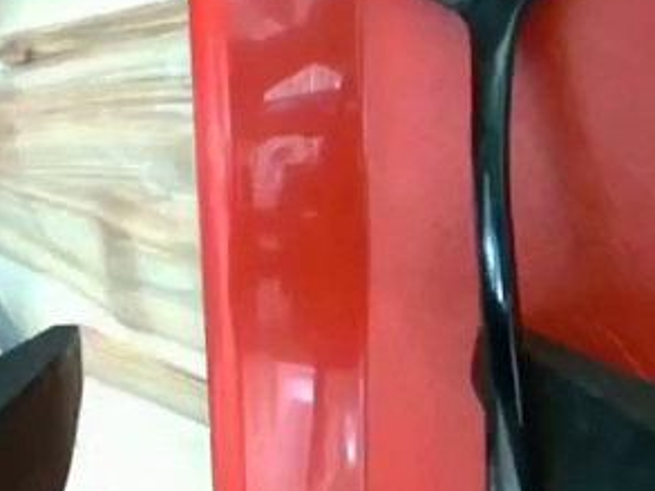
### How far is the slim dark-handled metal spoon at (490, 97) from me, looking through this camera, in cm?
The camera is separated from the slim dark-handled metal spoon at (490, 97) by 10.4 centimeters.

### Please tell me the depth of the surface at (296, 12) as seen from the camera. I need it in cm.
The camera sees the surface at (296, 12) at a depth of 12.1 centimeters.

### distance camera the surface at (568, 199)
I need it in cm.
The distance from the camera to the surface at (568, 199) is 10.7 centimeters.

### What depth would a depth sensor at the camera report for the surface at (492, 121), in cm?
The surface at (492, 121) lies at roughly 10.4 centimeters from the camera.

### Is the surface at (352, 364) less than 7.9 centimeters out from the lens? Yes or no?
no

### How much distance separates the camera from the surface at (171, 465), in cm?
From where the picture was taken, the surface at (171, 465) is about 19.0 centimeters away.

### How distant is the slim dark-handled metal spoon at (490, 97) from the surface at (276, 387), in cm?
The surface at (276, 387) and the slim dark-handled metal spoon at (490, 97) are 6.0 centimeters apart.

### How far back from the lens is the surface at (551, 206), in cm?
The scene depth at the surface at (551, 206) is 10.9 centimeters.

